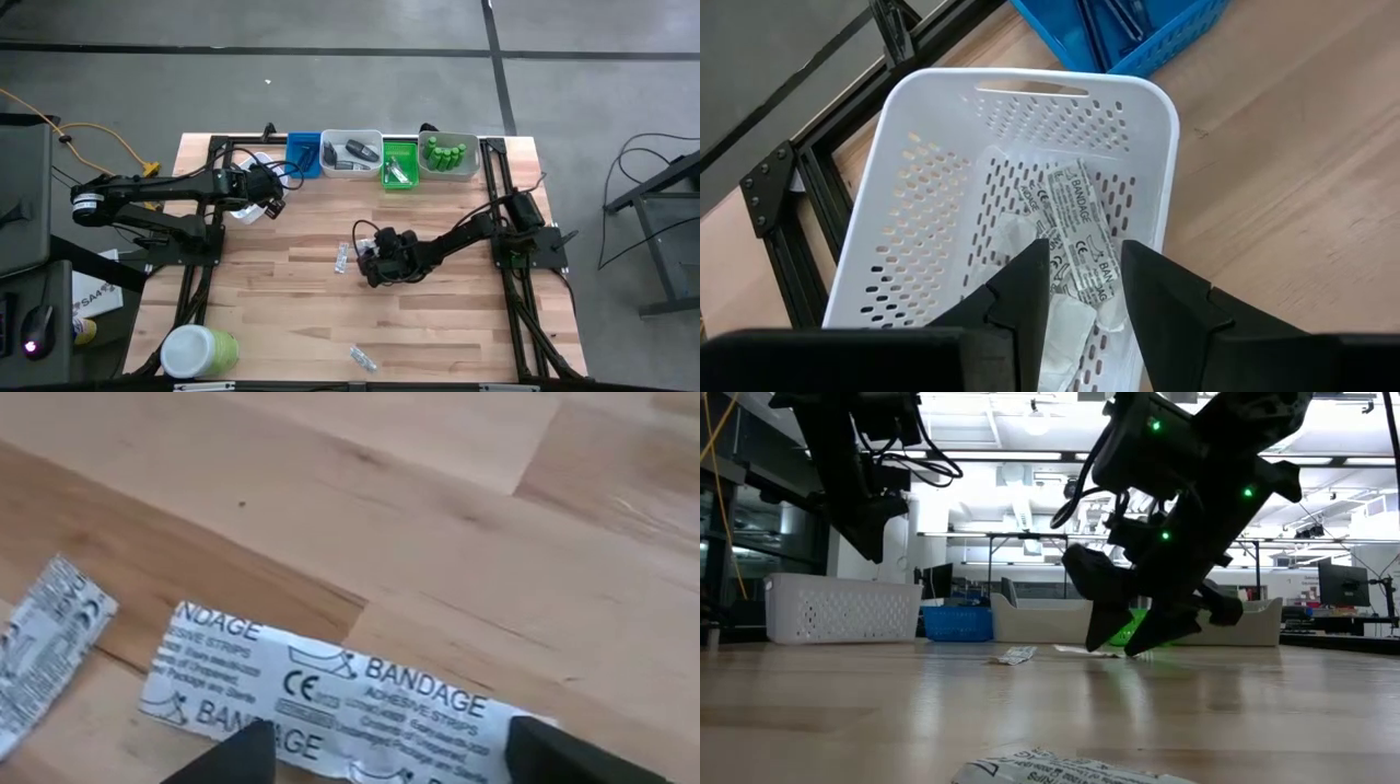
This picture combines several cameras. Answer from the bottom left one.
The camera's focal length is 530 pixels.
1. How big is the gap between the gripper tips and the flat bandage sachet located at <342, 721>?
14 millimetres.
